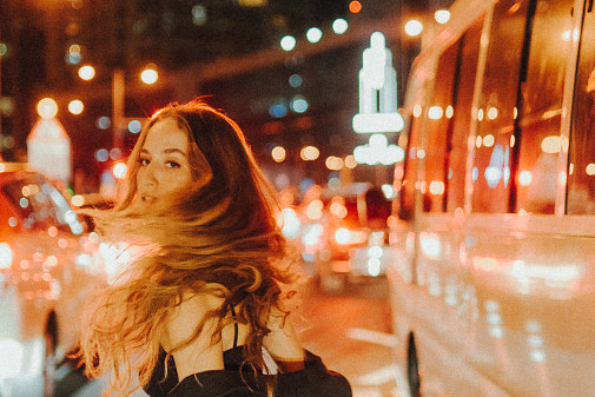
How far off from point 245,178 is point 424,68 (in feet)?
17.2

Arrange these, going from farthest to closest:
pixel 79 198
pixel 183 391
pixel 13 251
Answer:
pixel 79 198 > pixel 13 251 > pixel 183 391

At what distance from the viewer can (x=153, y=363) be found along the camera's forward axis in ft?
6.56

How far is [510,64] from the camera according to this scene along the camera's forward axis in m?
4.42

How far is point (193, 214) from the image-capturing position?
2035mm

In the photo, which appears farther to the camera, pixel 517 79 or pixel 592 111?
pixel 517 79

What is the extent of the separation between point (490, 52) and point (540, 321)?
1.94m

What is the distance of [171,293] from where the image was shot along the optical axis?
193cm

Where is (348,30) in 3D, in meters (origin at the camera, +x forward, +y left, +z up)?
(22.15, -1.18, 3.97)

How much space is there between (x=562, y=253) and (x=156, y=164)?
164cm

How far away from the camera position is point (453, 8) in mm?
6095

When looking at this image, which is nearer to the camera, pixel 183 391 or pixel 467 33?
pixel 183 391

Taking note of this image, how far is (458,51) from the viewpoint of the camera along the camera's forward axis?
5.84 metres

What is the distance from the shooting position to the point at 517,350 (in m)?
3.65

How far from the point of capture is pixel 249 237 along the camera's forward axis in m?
2.07

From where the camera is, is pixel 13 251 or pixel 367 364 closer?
pixel 13 251

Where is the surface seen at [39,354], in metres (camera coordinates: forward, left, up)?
(6.92, 1.98, -1.20)

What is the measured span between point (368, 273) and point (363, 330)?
5706mm

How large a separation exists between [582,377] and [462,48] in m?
3.18

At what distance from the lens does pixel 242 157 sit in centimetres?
216

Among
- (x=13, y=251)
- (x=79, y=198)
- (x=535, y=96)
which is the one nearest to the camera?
(x=535, y=96)

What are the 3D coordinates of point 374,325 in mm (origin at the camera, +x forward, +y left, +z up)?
(12934, -1067, -1787)

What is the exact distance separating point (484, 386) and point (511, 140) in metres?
1.13
